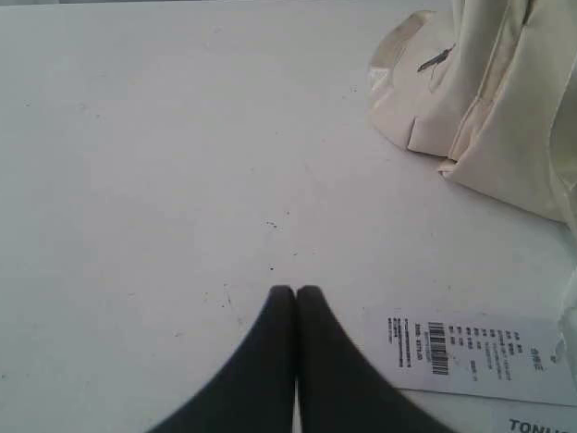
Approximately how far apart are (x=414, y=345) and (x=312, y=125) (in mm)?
231

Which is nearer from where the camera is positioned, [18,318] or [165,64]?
[18,318]

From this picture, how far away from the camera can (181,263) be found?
29.9 centimetres

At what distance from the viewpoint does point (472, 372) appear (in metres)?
0.239

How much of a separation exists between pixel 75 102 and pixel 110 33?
0.593ft

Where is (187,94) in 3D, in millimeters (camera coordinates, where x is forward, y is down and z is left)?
(466, -125, 104)

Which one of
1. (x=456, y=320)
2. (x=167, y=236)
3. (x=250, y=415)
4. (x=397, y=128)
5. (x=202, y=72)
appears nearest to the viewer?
(x=250, y=415)

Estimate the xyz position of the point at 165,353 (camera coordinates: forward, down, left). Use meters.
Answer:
(0.252, 0.074, 0.067)

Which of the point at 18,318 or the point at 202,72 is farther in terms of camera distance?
the point at 202,72

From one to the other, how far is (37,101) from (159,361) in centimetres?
34.7

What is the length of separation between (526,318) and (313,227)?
0.459 ft

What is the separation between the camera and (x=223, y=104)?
17.76 inches

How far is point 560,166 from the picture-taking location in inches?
10.54

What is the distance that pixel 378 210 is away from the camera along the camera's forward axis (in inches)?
12.99

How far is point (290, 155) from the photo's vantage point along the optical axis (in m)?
0.383

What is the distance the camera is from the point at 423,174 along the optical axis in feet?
1.176

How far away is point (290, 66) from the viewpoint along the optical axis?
508mm

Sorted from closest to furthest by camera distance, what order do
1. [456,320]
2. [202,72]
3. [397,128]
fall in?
[456,320] → [397,128] → [202,72]

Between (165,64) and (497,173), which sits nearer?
(497,173)

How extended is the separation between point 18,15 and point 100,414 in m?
0.652

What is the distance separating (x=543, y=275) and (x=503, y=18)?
0.520 feet

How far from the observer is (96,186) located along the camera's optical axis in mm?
360

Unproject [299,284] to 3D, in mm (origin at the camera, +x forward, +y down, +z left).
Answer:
(283, 42, -7)
